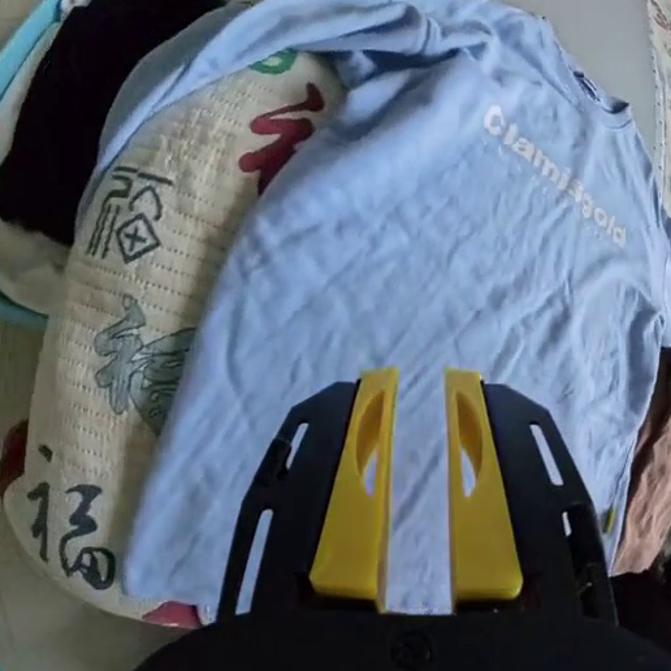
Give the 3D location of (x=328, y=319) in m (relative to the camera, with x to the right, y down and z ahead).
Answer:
(-0.006, -0.014, 0.314)

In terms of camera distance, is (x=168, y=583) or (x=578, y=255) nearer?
(x=168, y=583)

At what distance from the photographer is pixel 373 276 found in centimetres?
32.7

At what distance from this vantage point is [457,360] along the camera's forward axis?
1.152 feet

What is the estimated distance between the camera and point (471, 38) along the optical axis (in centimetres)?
32.6

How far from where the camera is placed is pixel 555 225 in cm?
40.1

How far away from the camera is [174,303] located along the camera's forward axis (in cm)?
29.1

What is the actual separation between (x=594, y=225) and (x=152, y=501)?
628 millimetres

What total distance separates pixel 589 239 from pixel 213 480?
54.6 centimetres

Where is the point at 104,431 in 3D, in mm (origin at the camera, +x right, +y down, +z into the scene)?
(-197, 73, 273)

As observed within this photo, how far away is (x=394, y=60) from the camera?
0.313 metres

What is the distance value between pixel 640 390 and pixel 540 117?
0.456m

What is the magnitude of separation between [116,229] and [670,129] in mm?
1093

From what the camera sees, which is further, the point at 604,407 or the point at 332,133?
the point at 604,407

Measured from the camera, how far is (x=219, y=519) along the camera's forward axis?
283 millimetres

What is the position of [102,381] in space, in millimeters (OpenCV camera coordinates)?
(-196, 34, 276)

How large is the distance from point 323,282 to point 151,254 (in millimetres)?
147

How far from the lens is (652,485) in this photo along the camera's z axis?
46.5 cm

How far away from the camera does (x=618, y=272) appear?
452 mm

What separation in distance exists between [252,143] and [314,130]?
0.060 m
